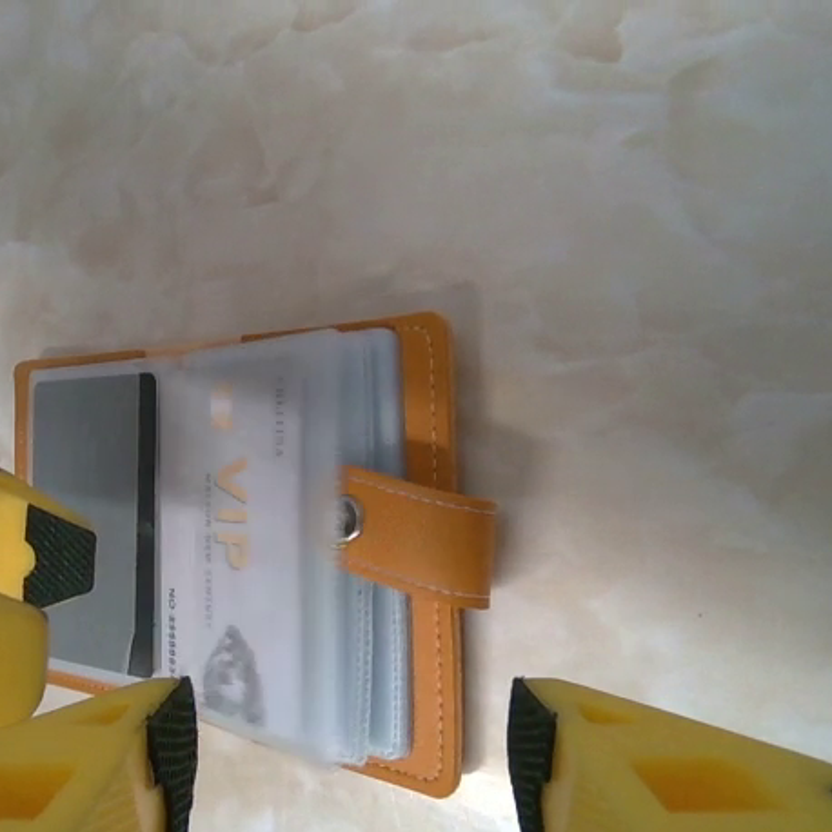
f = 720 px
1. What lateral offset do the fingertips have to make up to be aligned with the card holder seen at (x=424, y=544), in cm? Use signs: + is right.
1.4
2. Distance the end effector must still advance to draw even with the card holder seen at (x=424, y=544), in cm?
5.0
